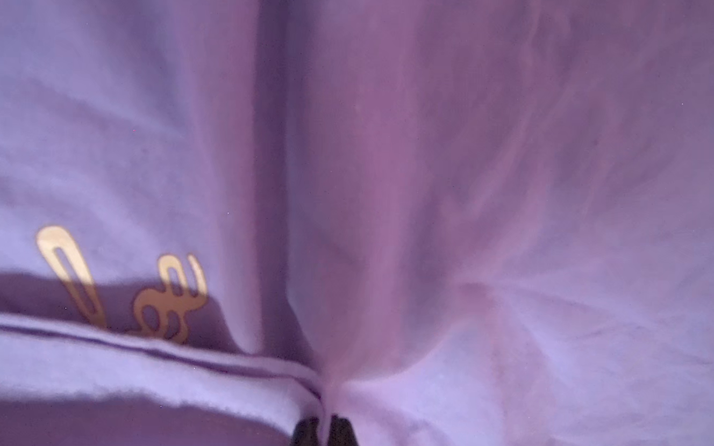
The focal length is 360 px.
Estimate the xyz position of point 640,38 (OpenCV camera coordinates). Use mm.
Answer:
(66, -40, 94)

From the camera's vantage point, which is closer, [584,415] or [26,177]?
[26,177]

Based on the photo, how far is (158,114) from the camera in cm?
7.0

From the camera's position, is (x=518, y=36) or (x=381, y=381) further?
(x=381, y=381)

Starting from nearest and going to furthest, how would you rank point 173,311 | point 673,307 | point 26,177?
point 26,177 → point 173,311 → point 673,307

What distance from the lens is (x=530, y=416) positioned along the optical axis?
0.149m

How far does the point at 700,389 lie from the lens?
0.566ft

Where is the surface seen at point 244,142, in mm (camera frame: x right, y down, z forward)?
(-25, -16, 76)

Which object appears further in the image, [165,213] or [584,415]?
[584,415]

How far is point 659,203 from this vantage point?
0.389 feet

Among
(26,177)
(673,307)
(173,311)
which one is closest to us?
(26,177)

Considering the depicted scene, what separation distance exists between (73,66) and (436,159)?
7.9cm

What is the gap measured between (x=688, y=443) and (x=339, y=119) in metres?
0.239

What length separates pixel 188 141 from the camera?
0.074m

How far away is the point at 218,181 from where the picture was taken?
7.8 cm

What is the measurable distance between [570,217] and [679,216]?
39 millimetres

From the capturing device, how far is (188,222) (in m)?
0.081

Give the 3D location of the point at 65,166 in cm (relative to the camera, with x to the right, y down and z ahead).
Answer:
(-6.0, -1.1, 6.9)

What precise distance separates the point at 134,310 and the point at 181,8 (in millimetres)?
66

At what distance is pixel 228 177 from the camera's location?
78mm

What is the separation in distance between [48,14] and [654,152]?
0.146m

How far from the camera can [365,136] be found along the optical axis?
8.4 cm

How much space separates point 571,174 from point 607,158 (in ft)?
0.034
